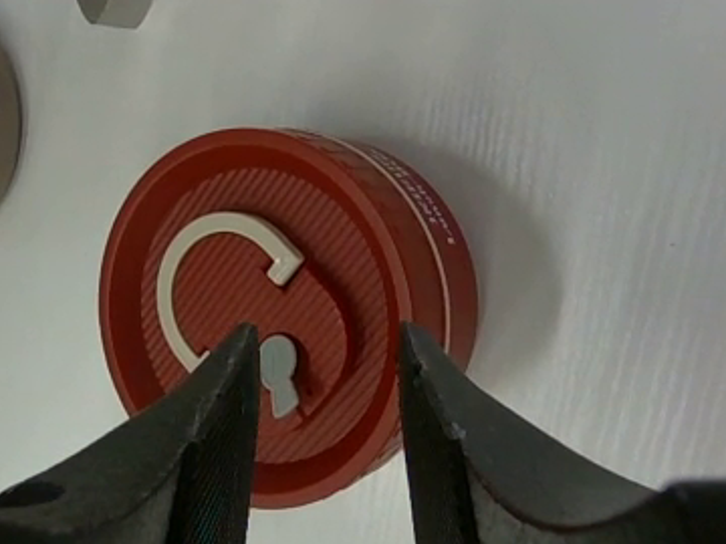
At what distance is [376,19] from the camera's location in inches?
10.88

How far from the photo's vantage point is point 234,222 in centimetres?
23.5

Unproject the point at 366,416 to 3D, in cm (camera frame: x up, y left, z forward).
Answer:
(-4.1, -0.1, 22.6)

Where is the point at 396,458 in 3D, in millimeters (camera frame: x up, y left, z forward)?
(-67, -12, 288)

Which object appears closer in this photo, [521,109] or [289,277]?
[289,277]

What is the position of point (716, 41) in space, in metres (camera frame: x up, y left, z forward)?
(0.068, -0.104, 0.230)

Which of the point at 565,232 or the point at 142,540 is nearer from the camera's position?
the point at 142,540

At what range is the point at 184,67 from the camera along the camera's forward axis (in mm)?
315

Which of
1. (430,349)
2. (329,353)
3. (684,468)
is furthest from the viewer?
(684,468)

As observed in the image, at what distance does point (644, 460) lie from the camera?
25.0 centimetres

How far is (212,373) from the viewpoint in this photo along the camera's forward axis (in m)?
0.12

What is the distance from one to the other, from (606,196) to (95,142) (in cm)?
21.7

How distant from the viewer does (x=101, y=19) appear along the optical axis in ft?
1.00

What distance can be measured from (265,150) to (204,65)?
10.1 cm

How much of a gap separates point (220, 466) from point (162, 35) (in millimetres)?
260

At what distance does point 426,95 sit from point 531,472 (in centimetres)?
20.6

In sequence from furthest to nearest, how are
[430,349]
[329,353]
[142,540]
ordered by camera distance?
[329,353] → [430,349] → [142,540]

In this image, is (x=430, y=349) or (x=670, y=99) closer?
(x=430, y=349)

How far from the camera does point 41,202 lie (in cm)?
35.8

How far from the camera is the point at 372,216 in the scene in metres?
0.21

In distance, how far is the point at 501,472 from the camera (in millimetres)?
81

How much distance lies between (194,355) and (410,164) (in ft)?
0.32
